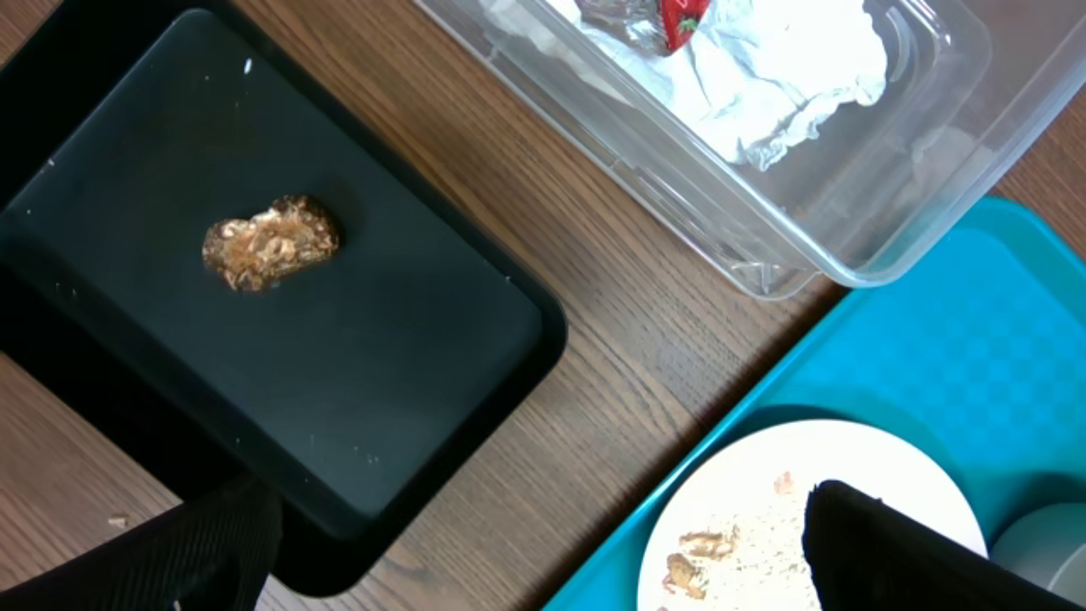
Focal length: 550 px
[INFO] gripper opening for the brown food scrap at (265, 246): 3.2cm
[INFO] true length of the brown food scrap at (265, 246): 6.5cm
